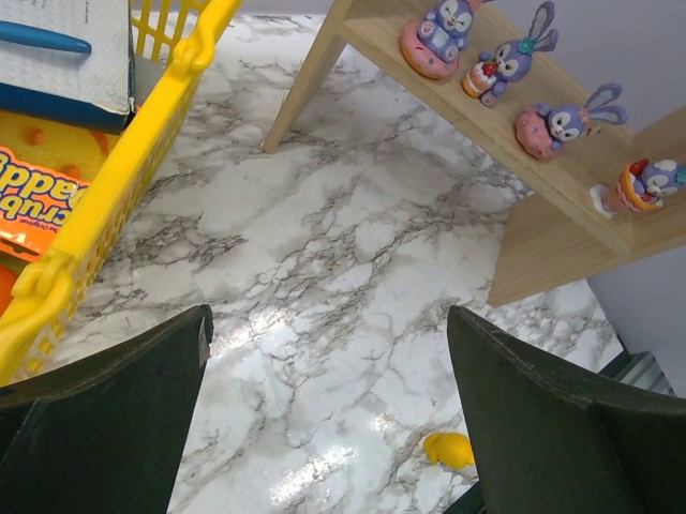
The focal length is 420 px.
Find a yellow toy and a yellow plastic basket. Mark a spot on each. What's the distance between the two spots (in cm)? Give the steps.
Yellow toy: at (448, 449), depth ≈ 46.5 cm
Yellow plastic basket: at (50, 286), depth ≈ 17.4 cm
Difference in the image plane ≈ 31.0 cm
Depth difference = 46.5 - 17.4 = 29.1 cm
Total distance = sqrt(difference in the image plane^2 + depth difference^2) = sqrt(31.0^2 + 29.1^2) = 42.5 cm
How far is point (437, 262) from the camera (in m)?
0.603
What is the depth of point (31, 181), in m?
0.299
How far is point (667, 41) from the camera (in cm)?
60.0
